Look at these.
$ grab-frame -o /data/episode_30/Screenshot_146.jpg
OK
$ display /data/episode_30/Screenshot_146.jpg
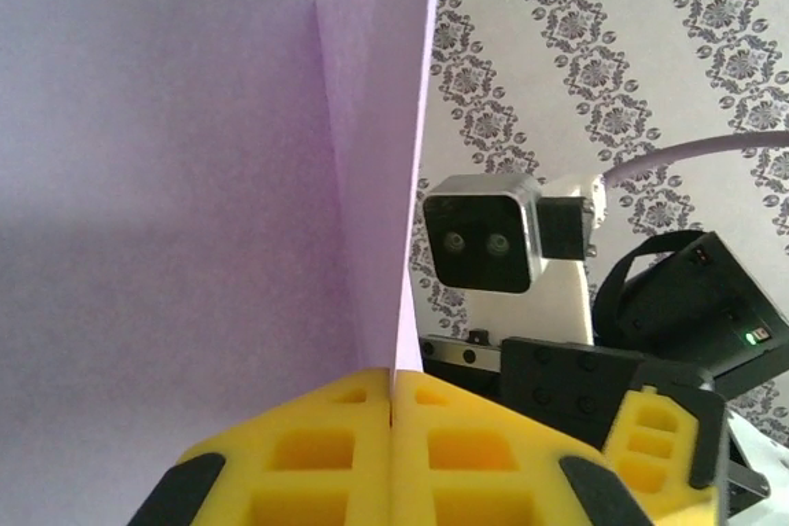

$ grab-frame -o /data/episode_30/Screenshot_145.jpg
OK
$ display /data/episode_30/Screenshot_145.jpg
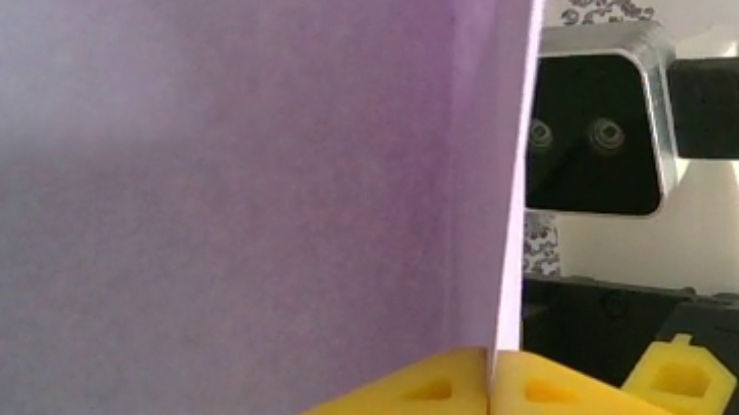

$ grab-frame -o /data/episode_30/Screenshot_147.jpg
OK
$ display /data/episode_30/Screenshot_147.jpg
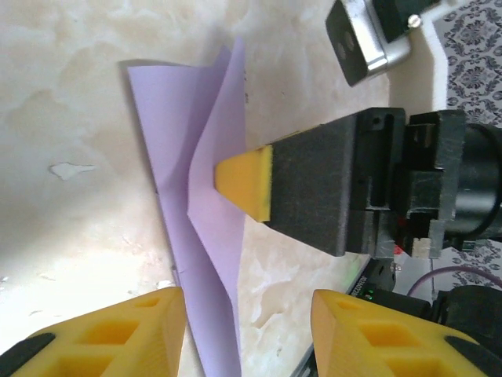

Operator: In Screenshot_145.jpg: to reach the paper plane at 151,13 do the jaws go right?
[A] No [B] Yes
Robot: A
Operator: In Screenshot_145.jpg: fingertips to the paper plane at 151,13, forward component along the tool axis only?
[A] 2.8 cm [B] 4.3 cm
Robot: B
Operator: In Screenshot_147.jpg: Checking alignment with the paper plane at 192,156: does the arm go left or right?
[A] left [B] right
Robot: A
